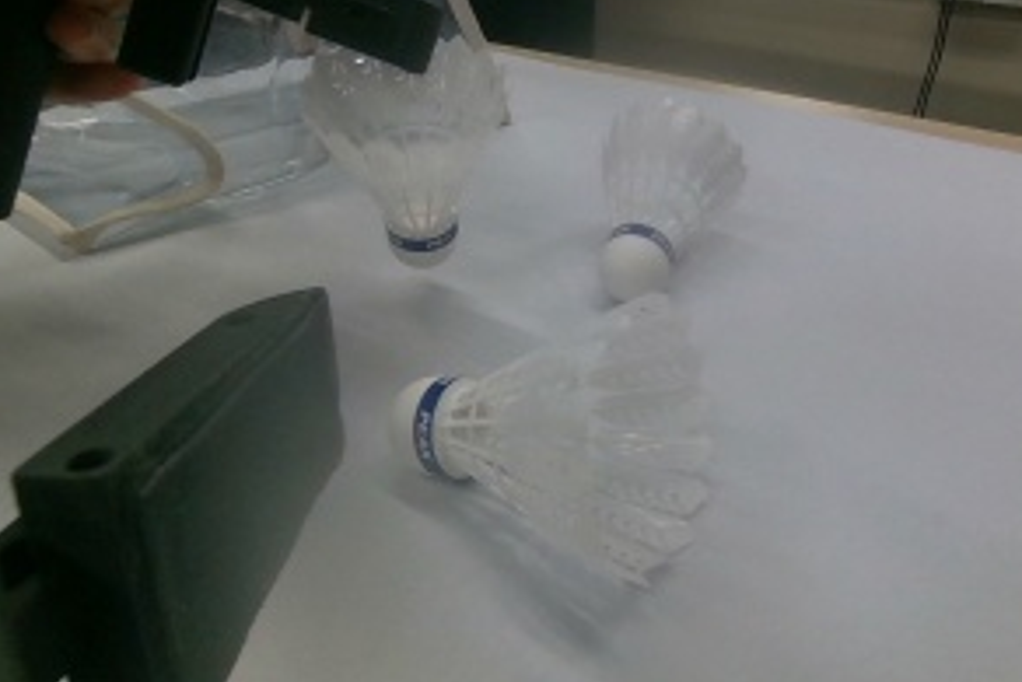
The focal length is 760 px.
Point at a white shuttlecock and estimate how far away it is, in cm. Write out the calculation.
Pixel: (670, 159)
Opposite edges: (607, 199), (733, 199)
Size in the image = 733 - 607 = 126 px
Real size: about 5.1 cm
Depth = focal length * real size / size in the image = 760 * 5.1 / 126 = 30.8 cm
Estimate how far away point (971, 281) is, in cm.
29.6
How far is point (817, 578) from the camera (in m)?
0.173
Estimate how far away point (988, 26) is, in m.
1.383
